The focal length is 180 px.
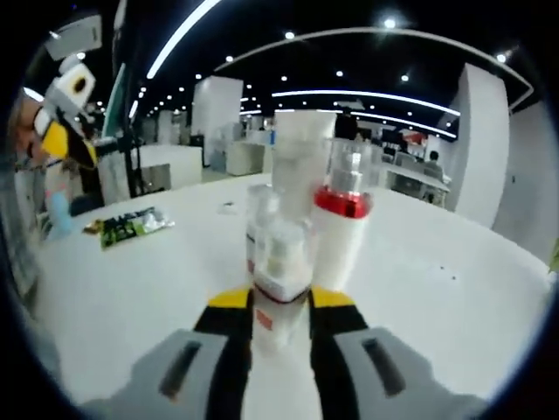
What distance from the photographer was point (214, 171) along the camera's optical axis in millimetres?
3886

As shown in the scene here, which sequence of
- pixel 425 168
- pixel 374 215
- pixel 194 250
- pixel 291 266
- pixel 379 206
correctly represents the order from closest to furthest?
pixel 291 266 → pixel 194 250 → pixel 374 215 → pixel 379 206 → pixel 425 168

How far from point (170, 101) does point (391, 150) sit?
631.0 centimetres

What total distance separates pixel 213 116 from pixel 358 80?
11.991 feet

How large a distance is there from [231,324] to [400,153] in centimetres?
352.7

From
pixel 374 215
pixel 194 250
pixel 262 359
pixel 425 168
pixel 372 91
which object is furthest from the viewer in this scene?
pixel 372 91

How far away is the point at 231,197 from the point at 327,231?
15.40 inches

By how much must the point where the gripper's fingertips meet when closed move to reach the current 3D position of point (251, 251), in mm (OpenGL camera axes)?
(-35, 19, -22)

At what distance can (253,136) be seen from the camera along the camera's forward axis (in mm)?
3171

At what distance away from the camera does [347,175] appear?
112 mm

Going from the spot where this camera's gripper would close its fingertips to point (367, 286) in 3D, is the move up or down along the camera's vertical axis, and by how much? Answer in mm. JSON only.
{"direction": "down", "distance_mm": 46}

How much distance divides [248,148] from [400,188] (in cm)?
291.8

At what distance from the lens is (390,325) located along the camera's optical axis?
142 millimetres

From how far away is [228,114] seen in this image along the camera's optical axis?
4.085m

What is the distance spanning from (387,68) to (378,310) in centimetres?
413.8

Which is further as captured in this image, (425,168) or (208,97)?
(208,97)

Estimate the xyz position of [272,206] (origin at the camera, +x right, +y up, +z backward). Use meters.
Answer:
(-0.006, 0.001, -0.142)

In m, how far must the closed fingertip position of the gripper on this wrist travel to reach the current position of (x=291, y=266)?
0.047

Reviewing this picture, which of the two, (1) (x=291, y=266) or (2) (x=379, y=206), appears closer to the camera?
(1) (x=291, y=266)

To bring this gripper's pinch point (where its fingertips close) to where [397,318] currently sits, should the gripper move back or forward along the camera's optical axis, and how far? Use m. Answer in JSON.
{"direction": "forward", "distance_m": 0.021}

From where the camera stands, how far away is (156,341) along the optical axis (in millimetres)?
103

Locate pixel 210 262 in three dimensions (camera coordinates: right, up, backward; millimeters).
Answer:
(-94, -74, -225)

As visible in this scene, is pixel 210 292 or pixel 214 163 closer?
pixel 210 292

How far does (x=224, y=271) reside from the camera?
213 millimetres

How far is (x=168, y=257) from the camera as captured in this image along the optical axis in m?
0.219

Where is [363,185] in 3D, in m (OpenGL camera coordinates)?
(0.055, 0.015, -0.113)

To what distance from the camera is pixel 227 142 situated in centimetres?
359.4
